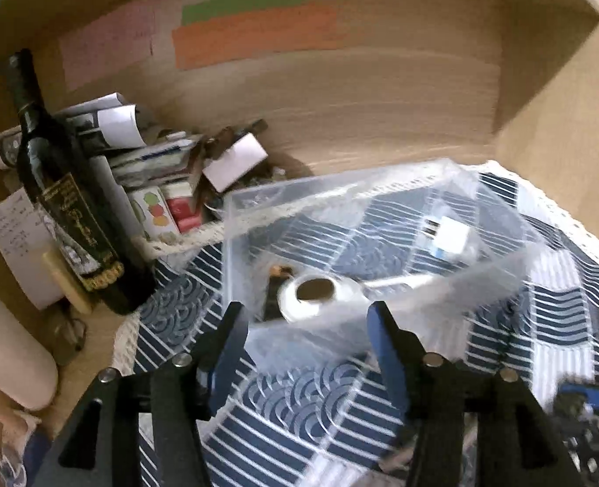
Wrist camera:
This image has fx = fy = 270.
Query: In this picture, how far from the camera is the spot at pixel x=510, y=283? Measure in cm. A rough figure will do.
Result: About 18 cm.
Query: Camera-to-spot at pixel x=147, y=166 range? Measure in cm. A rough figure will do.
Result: About 23 cm.
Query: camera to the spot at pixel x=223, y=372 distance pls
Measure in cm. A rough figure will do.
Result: About 8 cm.
